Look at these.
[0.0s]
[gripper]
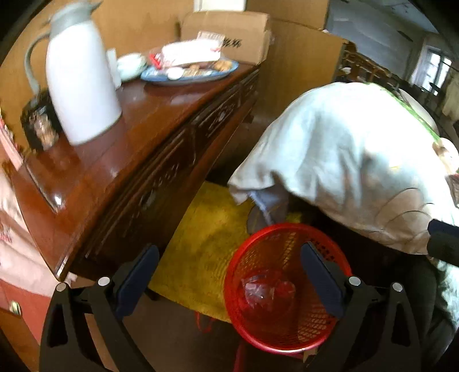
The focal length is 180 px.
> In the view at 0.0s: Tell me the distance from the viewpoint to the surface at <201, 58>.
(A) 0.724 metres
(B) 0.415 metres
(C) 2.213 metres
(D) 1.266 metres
B
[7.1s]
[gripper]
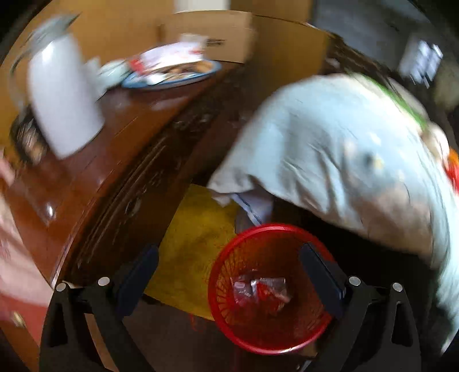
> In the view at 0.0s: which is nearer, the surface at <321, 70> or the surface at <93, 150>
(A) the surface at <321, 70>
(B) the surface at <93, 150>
B
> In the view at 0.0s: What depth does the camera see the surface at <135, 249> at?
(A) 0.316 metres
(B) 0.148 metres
A
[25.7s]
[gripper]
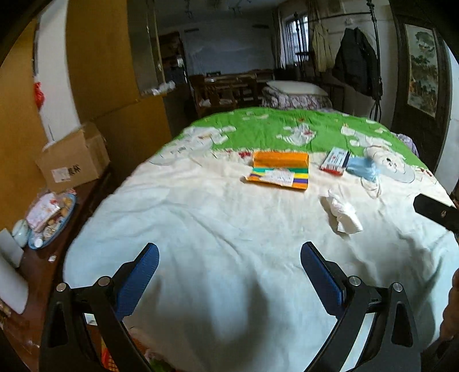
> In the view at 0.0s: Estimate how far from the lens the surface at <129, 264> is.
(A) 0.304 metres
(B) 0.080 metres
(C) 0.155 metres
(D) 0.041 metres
B
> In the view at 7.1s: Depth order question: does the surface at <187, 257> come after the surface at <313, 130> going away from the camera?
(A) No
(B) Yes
B
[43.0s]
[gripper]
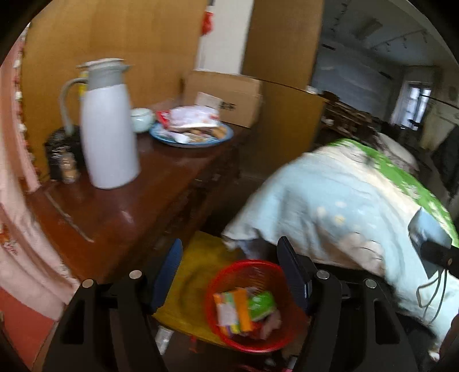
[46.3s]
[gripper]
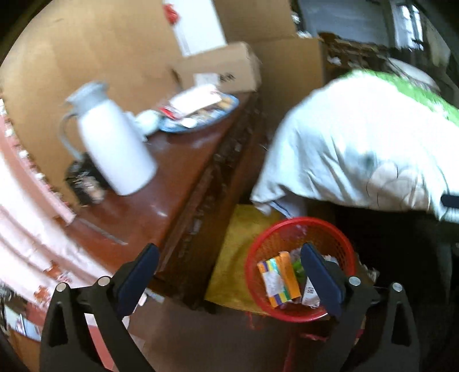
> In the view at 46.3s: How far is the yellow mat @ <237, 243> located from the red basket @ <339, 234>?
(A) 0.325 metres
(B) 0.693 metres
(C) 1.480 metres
A
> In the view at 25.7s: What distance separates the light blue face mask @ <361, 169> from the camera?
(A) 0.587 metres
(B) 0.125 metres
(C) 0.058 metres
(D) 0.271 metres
D
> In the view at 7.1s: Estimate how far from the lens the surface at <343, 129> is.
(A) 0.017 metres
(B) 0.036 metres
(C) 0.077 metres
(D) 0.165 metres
D
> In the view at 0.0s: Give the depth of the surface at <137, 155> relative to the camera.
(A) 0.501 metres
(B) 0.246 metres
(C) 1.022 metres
B
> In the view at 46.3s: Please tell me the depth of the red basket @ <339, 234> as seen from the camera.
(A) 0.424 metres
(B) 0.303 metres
B
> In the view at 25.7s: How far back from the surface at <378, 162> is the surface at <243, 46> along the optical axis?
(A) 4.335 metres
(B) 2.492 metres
B
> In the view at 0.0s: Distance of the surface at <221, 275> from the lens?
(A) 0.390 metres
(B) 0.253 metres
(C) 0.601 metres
A
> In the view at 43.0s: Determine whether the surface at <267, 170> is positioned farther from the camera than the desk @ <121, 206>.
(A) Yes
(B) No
A
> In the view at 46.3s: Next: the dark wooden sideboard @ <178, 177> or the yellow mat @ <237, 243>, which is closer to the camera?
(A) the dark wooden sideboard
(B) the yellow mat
A
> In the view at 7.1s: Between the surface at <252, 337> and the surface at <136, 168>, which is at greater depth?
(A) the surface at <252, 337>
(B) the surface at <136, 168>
B
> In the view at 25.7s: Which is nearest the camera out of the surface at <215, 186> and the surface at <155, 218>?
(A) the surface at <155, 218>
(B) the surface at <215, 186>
A
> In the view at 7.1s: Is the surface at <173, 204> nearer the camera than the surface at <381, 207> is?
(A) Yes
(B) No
B
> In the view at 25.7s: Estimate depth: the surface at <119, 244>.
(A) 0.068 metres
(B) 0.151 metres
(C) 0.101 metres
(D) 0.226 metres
D
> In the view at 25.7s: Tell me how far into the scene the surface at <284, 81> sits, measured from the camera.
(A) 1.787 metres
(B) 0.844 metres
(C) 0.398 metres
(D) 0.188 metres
A
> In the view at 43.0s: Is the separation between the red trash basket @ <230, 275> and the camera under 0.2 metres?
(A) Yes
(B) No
B
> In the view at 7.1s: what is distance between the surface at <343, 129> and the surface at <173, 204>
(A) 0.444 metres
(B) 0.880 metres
A
